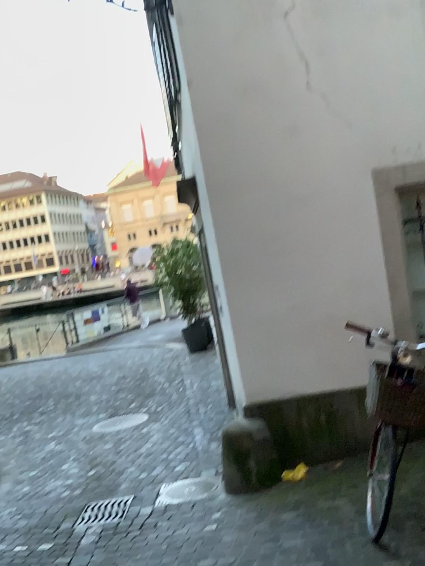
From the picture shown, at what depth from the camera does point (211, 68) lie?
460 cm

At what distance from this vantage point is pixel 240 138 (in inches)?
182

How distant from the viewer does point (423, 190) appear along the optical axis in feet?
15.3

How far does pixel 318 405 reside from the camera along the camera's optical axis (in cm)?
479

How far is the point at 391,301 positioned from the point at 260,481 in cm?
165

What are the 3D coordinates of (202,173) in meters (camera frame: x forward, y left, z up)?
(4.64, 0.07, 0.81)

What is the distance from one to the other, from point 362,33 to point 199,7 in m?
1.19

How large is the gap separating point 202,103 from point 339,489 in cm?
289

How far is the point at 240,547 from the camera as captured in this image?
136 inches

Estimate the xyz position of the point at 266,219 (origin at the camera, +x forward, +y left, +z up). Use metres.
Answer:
(4.65, -0.40, 0.47)

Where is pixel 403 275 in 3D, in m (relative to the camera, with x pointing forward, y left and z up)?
(4.72, -1.44, 0.06)

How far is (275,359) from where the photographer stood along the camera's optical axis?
4.73m

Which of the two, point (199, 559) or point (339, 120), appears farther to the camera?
point (339, 120)

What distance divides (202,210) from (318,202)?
2.84 ft

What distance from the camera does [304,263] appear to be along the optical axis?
184 inches

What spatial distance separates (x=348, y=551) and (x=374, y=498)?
349 millimetres

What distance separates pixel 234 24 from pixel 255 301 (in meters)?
2.01

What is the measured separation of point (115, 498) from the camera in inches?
193

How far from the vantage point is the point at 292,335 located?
472 cm
